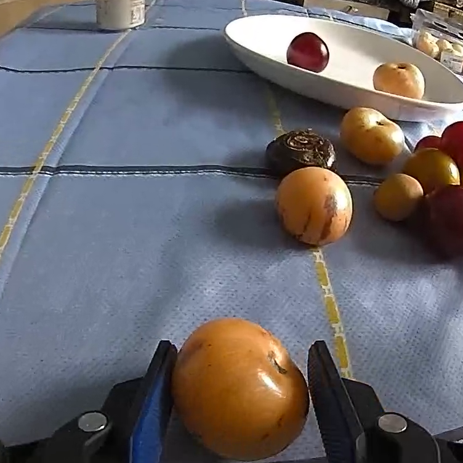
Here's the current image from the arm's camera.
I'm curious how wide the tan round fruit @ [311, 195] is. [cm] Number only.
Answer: 3.6
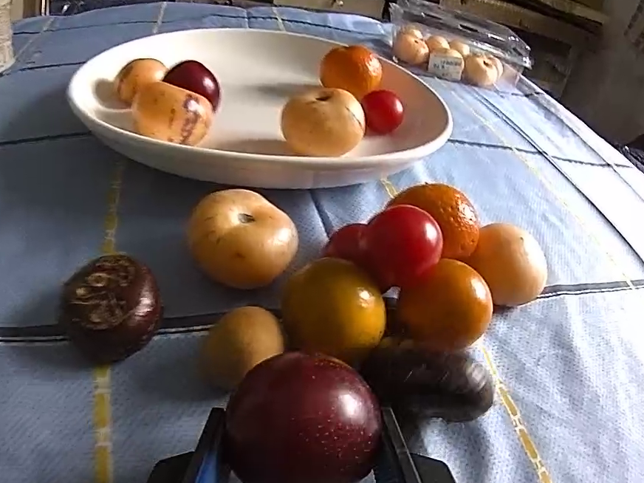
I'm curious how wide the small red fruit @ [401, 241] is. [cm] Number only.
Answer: 3.0
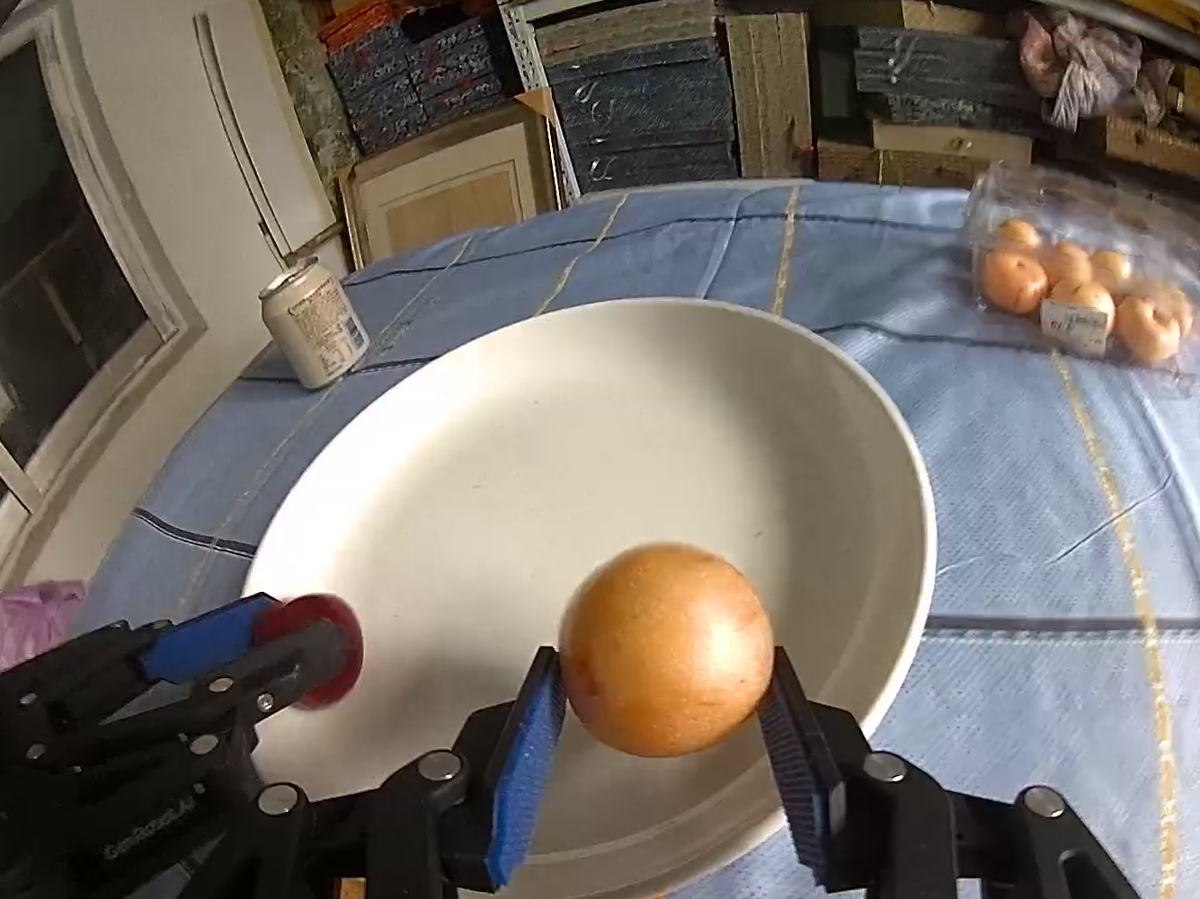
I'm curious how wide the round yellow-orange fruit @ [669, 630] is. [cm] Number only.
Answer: 4.1
